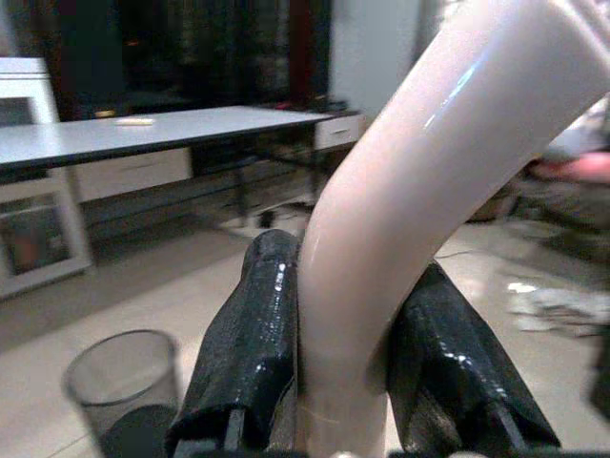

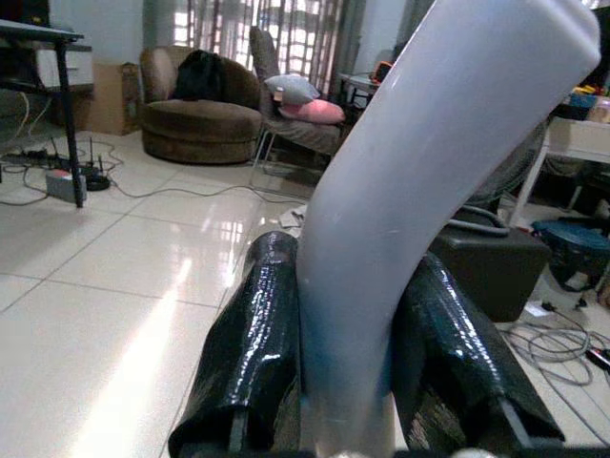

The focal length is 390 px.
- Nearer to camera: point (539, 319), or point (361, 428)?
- point (361, 428)
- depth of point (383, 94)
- 64 millimetres
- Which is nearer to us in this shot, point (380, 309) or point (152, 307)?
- point (380, 309)
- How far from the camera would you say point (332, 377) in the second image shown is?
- 72 millimetres
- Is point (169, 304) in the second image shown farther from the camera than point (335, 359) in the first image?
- yep
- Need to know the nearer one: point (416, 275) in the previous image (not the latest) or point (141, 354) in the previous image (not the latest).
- point (416, 275) in the previous image (not the latest)
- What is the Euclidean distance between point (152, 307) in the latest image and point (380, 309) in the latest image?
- 1080 millimetres
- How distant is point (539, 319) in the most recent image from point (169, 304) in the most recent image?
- 1156 millimetres
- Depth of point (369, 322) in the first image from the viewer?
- 67 millimetres
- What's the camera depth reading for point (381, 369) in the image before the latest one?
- 73 millimetres
